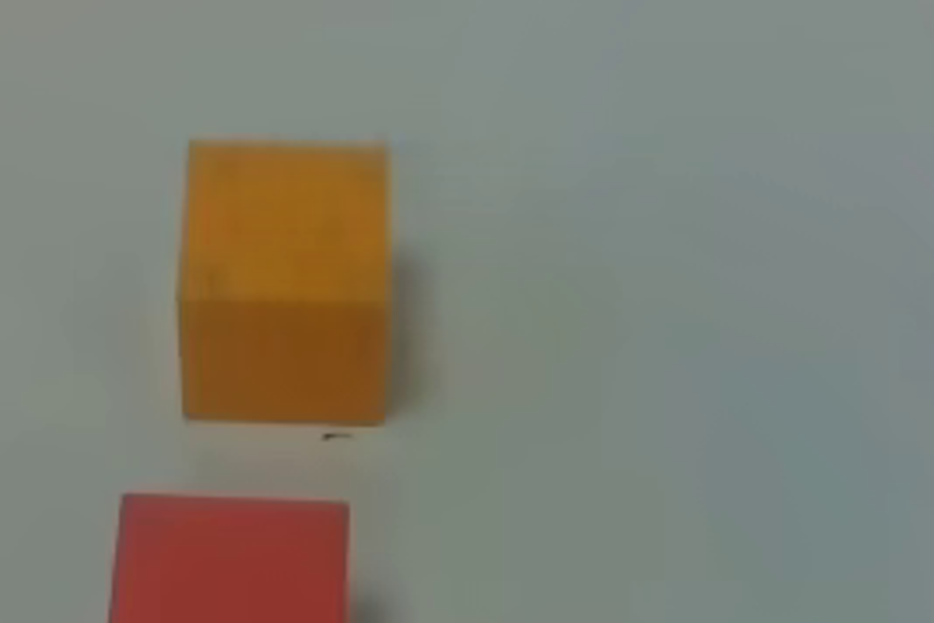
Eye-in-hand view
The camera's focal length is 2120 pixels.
**Question:** Planning a pinch grasp on the orange cube seen at column 281, row 278: how wide is it?
**Answer:** 40 mm

**Question:** I want to know how far the orange cube seen at column 281, row 278 is from the camera.
**Answer:** 411 mm

